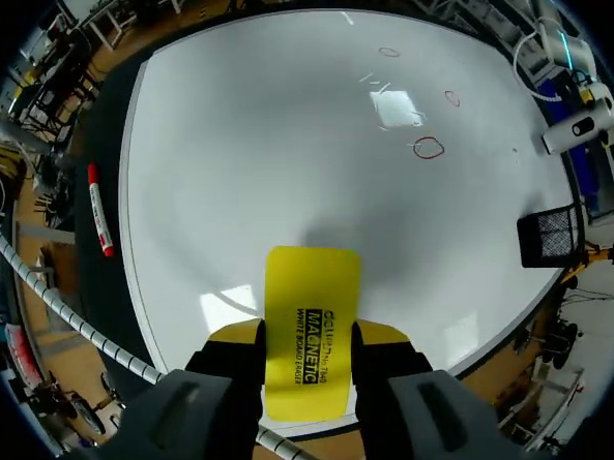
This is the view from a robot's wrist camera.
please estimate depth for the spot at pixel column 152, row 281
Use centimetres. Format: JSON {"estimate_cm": 17.5}
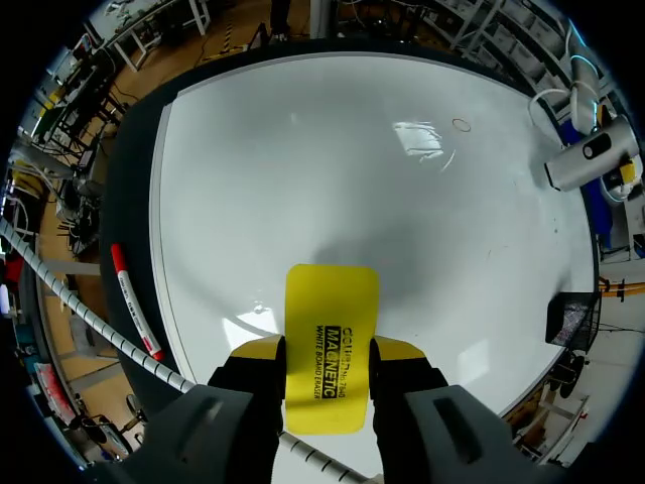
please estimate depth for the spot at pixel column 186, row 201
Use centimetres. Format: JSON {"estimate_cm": 17.1}
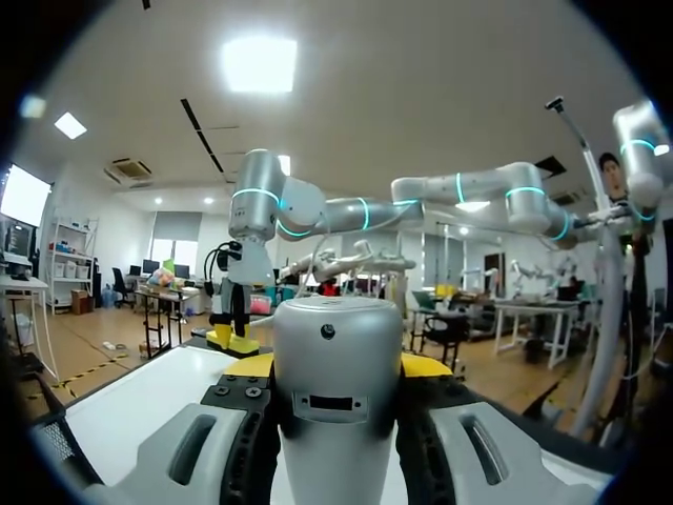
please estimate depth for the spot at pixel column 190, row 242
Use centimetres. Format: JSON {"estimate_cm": 410.9}
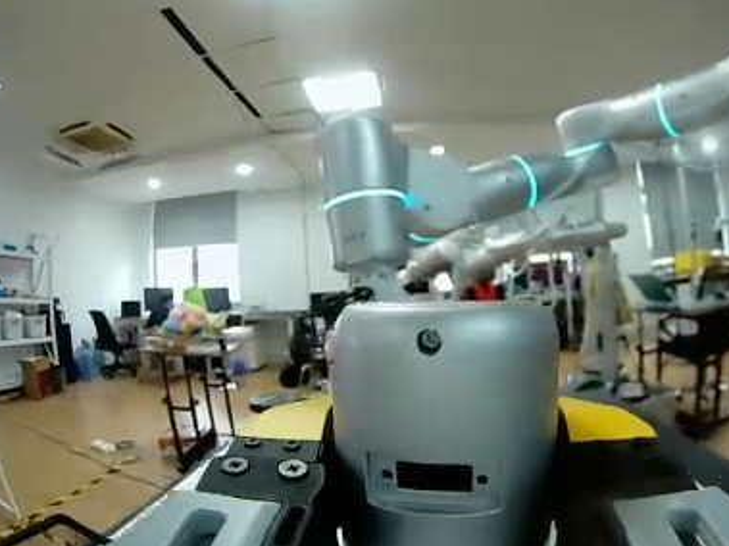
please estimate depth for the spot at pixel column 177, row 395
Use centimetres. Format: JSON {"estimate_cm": 342.0}
